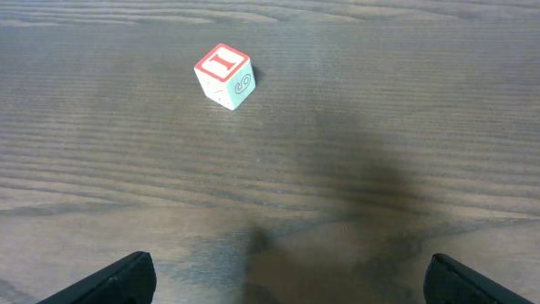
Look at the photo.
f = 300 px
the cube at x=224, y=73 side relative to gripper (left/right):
Left
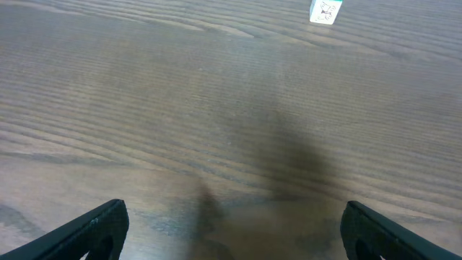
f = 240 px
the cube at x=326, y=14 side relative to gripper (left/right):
Right
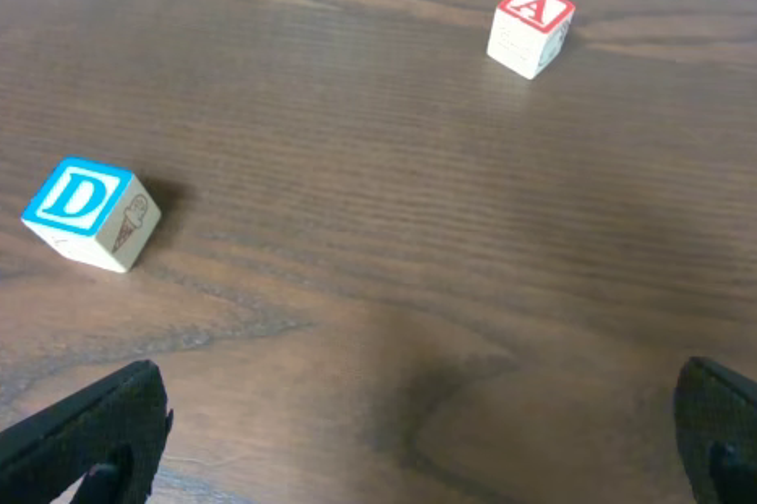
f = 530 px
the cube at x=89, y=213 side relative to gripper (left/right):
Left
